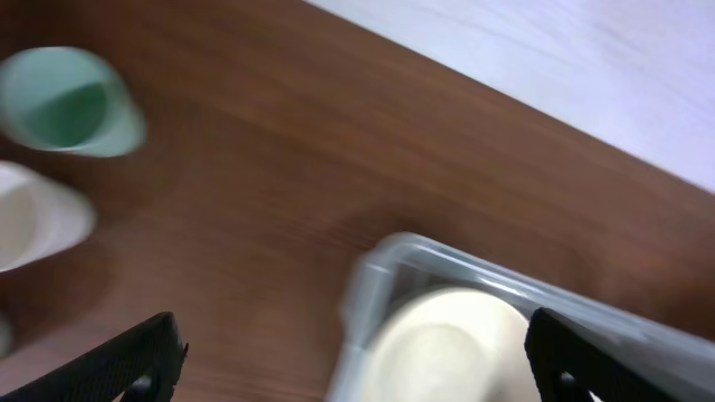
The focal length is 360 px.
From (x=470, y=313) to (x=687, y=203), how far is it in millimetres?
385

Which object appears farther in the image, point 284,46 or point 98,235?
point 284,46

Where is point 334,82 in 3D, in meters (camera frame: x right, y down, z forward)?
(-0.027, -0.133, 0.402)

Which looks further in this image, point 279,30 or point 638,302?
point 638,302

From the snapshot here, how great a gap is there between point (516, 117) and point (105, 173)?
1.498ft

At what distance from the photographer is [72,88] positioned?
0.316 metres

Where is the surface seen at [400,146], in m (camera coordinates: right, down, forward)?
(0.047, -0.062, 0.411)

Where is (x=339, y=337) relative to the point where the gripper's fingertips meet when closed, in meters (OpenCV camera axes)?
(-0.020, 0.109, 0.285)

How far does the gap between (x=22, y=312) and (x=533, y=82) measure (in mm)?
557

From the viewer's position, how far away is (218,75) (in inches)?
14.75

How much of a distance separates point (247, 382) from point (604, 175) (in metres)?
0.497

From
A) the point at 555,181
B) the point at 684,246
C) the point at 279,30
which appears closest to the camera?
the point at 279,30

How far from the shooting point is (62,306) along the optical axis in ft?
1.066

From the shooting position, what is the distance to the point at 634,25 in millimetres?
301

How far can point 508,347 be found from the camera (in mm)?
374

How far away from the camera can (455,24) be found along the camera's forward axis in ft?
1.190

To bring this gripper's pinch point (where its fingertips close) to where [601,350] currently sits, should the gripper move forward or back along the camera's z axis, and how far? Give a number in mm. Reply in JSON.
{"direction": "back", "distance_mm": 26}

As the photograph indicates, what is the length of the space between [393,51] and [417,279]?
0.854 feet

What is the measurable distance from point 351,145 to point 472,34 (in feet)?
0.553

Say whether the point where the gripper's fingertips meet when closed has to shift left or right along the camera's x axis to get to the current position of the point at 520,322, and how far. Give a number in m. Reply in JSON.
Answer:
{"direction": "right", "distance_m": 0.160}

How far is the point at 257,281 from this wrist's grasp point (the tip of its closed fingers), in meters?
0.293

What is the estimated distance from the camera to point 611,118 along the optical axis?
1.416ft

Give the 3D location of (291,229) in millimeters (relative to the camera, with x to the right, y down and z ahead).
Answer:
(-71, 29, 378)

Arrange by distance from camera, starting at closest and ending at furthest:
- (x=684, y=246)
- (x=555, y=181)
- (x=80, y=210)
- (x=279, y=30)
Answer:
1. (x=80, y=210)
2. (x=279, y=30)
3. (x=555, y=181)
4. (x=684, y=246)

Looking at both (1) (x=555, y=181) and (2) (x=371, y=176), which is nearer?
(2) (x=371, y=176)

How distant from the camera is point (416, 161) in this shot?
16.29 inches

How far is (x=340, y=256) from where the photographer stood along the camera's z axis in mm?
386
